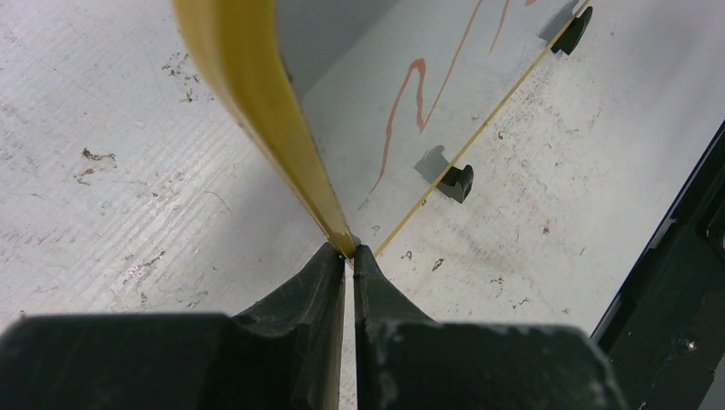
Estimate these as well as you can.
camera proximity pixel column 143, row 63 vs pixel column 582, row 178 ... pixel column 143, row 63
camera-to-pixel column 23, row 34 distance (inches) ... 6.9
distance from camera to pixel column 428, row 33 (inches) ... 9.6
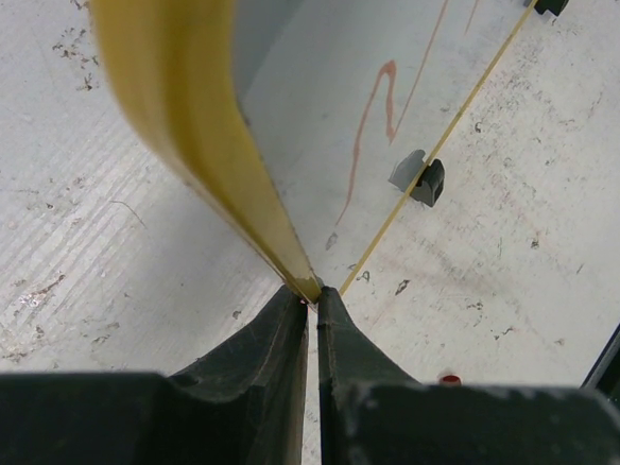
camera proximity pixel column 91, row 209 vs pixel column 433, row 283 ... pixel column 91, row 209
camera-to-pixel column 583, row 462 distance (inches) ... 1.1
distance from camera to pixel column 351, row 135 (inches) ... 9.5
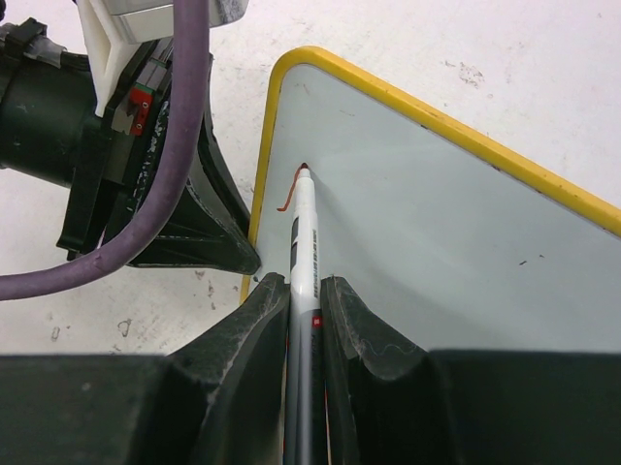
camera proximity pixel column 74, row 71 vs pixel column 553, row 341 ... pixel column 553, row 341
camera-to-pixel column 125, row 334 distance (inches) ... 13.3
distance from camera to pixel column 86, row 201 (inches) ... 7.1
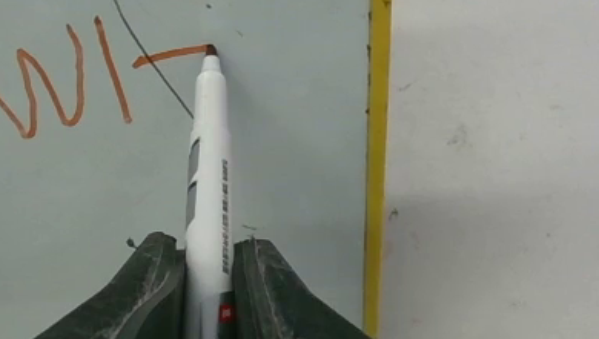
camera proximity pixel column 166, row 42 vs pixel column 544, row 49 ... pixel column 166, row 42
camera-to-pixel column 549, row 160 distance (inches) ... 13.9
distance from camera to pixel column 366, row 117 (inches) ... 7.6
